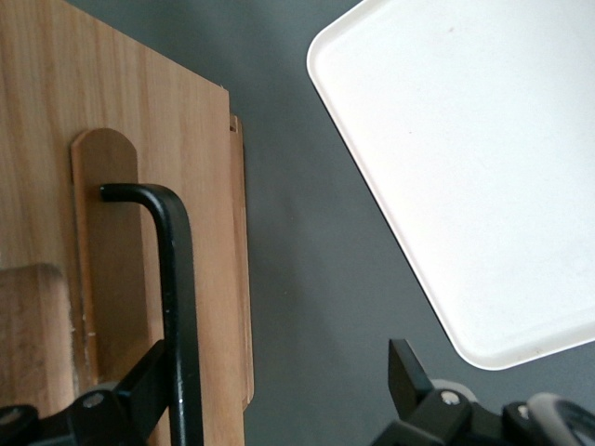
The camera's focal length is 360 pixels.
The range from the camera to the handle seen at x=177, y=278 is 13.2 centimeters.
Checking the spot at x=401, y=426 against the spot at x=348, y=349, the farther from the camera turns out to be the spot at x=348, y=349.
The range from the camera to the spot at x=125, y=16 is 45.2 centimeters.
The distance of the spot at x=532, y=262 from the handle seen at x=177, y=278 is about 33.7 centimeters.
Of the spot at x=65, y=216 and the spot at x=462, y=160, the more remote from the camera is the spot at x=462, y=160.
The spot at x=519, y=172 sits 33.5 centimeters from the camera.
